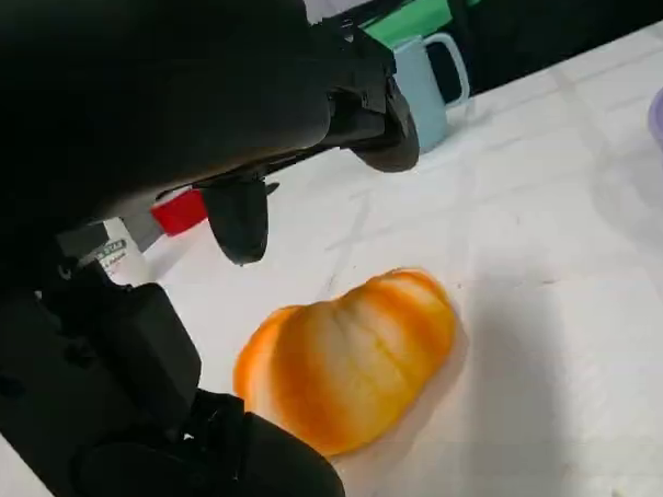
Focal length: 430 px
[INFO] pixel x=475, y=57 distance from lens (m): 0.606
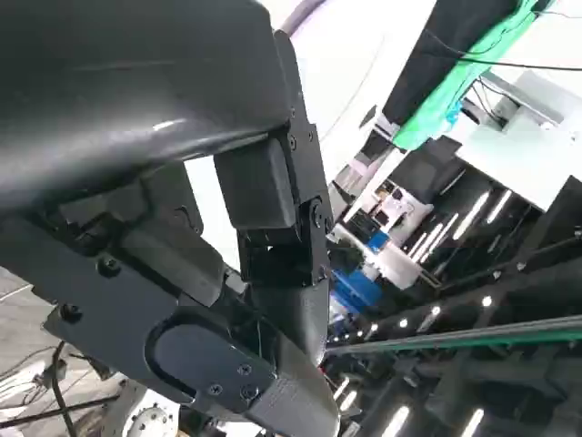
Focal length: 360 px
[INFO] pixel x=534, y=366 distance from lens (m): 3.094
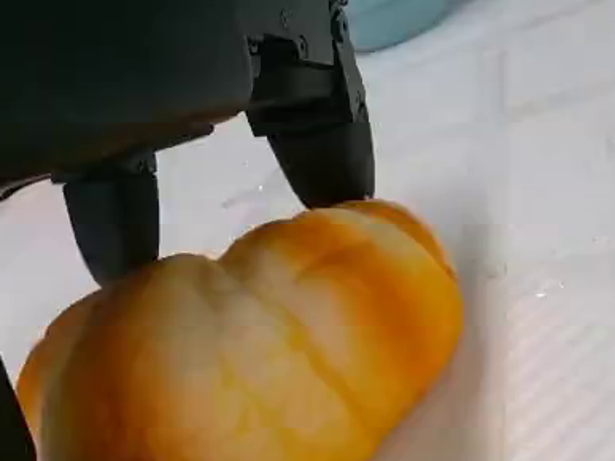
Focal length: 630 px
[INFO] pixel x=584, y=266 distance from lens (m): 0.149
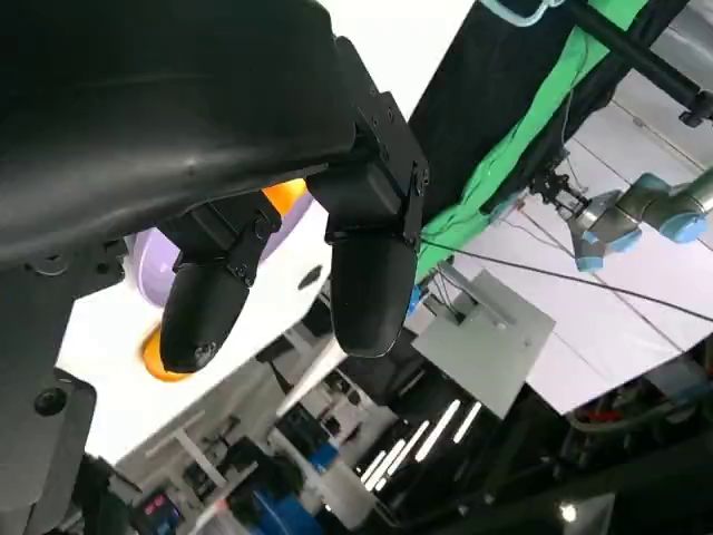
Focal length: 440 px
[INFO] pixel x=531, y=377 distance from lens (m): 2.483
